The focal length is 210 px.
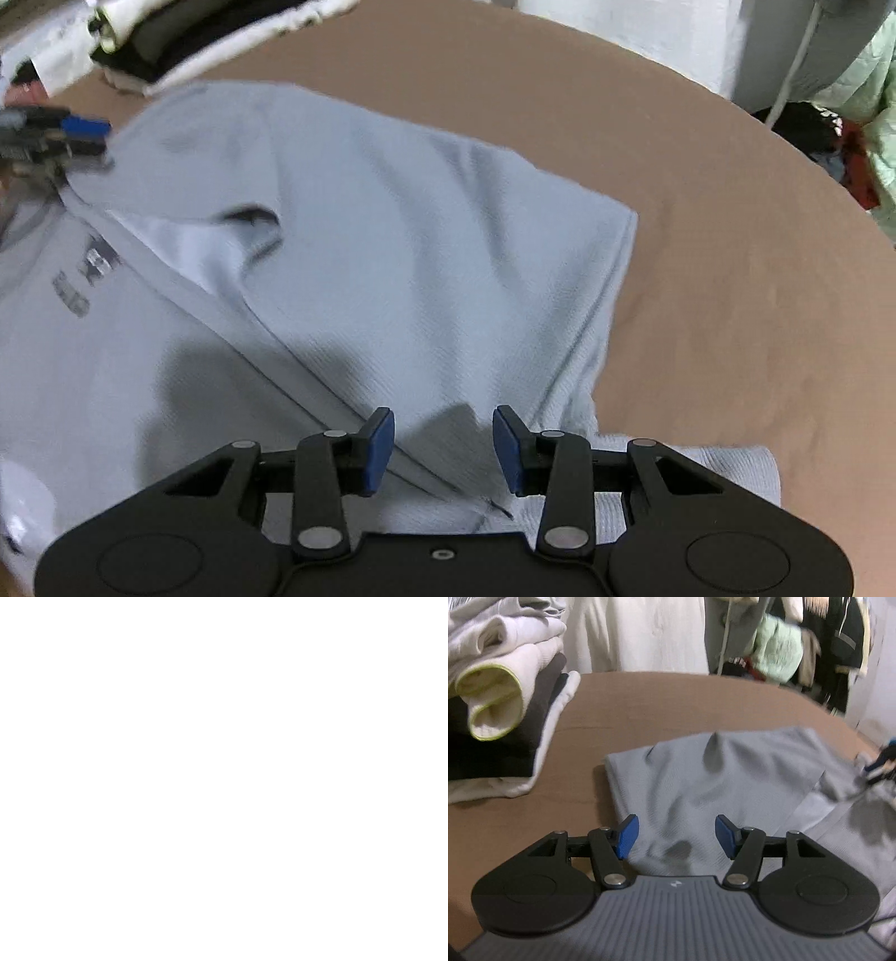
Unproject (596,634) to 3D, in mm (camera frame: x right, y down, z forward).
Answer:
(-388, -748, 812)

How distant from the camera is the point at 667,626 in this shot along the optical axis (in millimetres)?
812

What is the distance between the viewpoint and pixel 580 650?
84.3cm

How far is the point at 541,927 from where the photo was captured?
37 mm

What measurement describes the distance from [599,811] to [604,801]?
0.60 inches

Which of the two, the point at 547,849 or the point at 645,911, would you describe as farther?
the point at 547,849

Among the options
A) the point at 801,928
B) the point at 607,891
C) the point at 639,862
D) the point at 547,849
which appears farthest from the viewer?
the point at 639,862

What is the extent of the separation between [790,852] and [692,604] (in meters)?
1.15

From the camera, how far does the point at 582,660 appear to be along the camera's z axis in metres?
0.88

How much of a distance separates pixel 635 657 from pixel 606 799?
89.9cm

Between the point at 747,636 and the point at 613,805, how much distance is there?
1258 millimetres

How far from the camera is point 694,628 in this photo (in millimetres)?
842

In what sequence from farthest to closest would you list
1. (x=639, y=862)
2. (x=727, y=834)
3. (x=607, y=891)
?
(x=639, y=862)
(x=727, y=834)
(x=607, y=891)

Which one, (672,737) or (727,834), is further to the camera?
(672,737)

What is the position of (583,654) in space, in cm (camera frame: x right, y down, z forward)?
(-46.3, -65.6, 86.6)

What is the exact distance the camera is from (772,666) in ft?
3.57

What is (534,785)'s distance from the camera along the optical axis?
0.22m

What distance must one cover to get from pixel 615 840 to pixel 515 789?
19.1 cm

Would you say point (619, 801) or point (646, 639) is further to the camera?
point (646, 639)

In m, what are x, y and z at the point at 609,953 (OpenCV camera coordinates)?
(-0.015, 0.040, 0.035)

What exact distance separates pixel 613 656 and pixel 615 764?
911 millimetres

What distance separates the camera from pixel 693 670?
3.164ft

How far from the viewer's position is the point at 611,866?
7.2 cm
